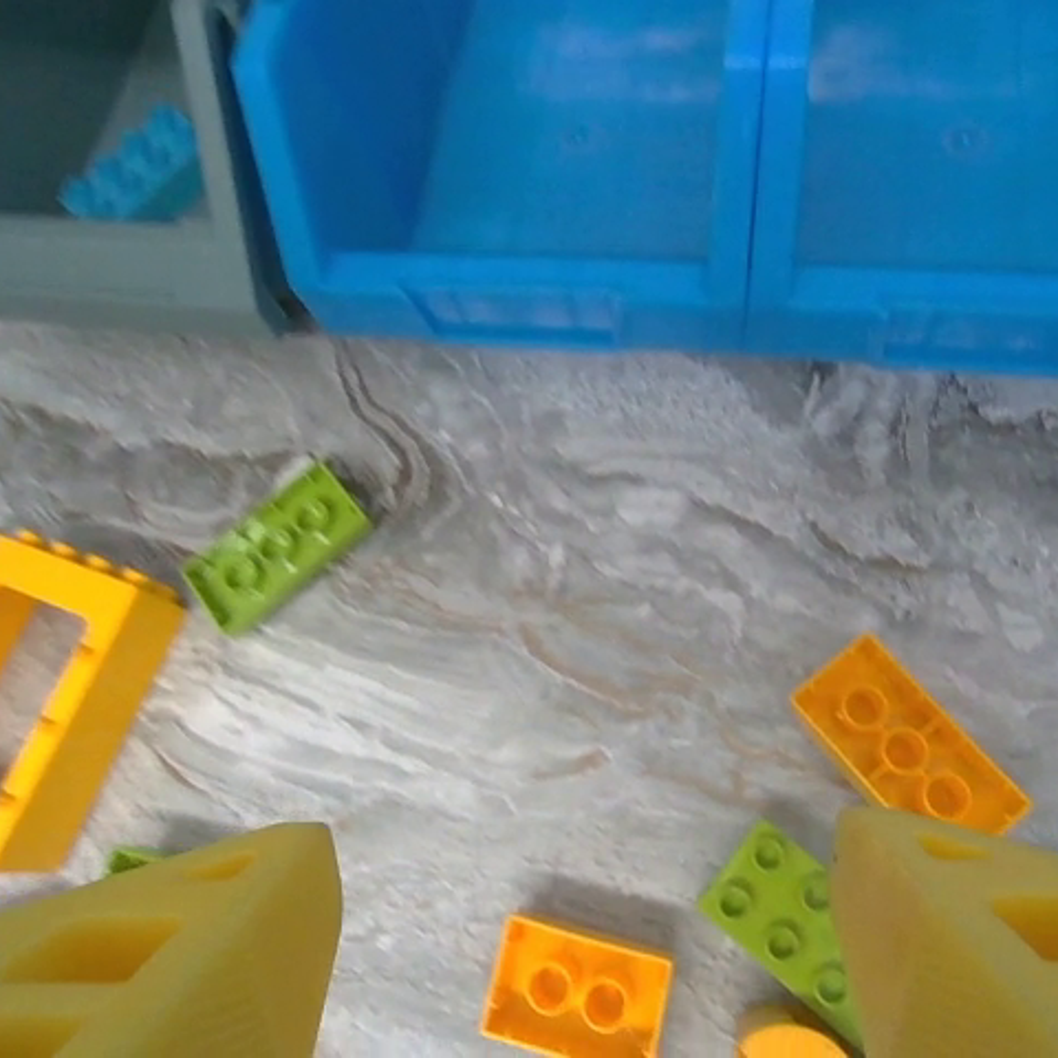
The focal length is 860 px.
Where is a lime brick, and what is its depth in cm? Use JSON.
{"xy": [276, 545], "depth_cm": 30.8}
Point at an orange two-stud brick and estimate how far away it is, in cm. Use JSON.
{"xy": [576, 992], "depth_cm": 23.6}
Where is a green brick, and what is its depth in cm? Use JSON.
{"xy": [781, 902], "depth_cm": 23.7}
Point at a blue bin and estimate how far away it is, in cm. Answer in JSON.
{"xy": [748, 177], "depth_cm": 23.5}
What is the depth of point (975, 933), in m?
0.064
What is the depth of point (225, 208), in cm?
28.3
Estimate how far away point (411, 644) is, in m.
0.298
